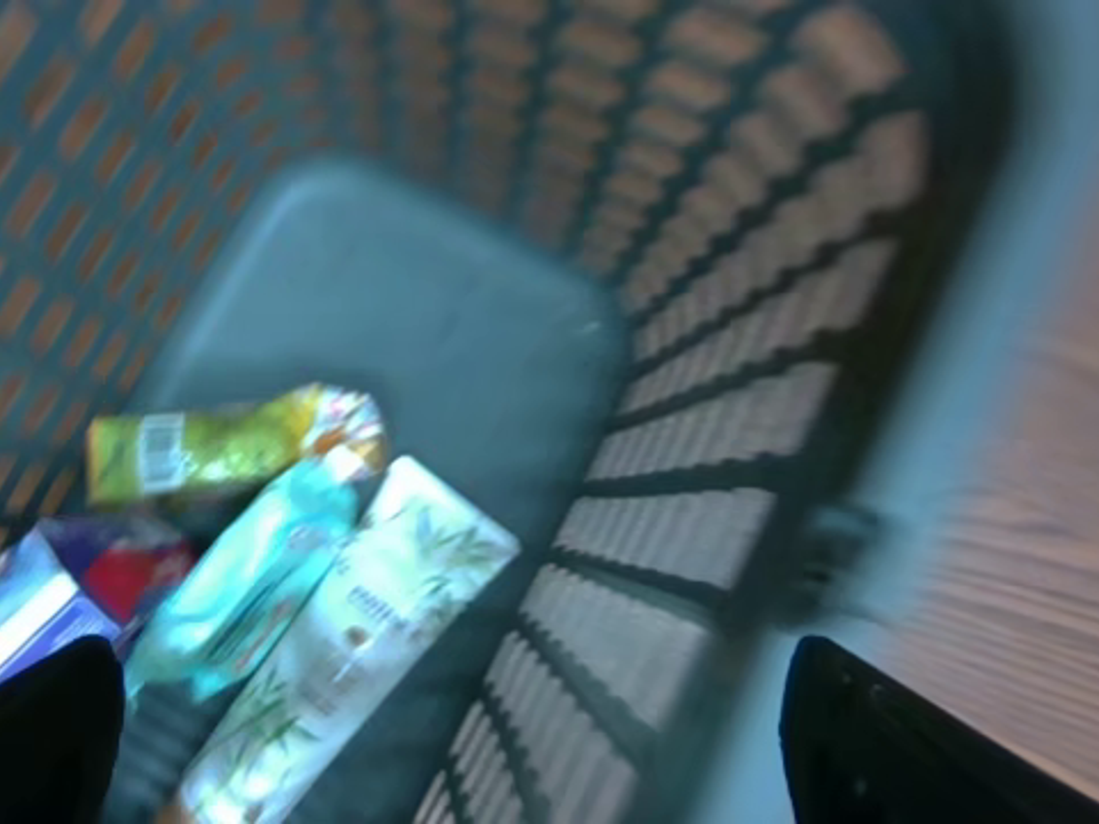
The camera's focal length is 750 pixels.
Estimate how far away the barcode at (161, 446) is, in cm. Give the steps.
True size ≈ 3.6 cm
Edges: (161, 415), (161, 490)
Size in pixels = 490 − 415 = 75 px
Depth = focal length × true size ÷ size in pixels = 750 × 3.6 ÷ 75 = 36.0 cm
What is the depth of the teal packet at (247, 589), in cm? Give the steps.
True size ≈ 11.6 cm
Edges: (170, 680), (341, 481)
Size in pixels = √((341 − 170)² + (680 − 481)²) = 262 px
Depth = focal length × true size ÷ size in pixels = 750 × 11.6 ÷ 262 = 33.2 cm
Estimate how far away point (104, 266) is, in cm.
32.8
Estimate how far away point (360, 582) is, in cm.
35.9
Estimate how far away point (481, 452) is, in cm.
39.3
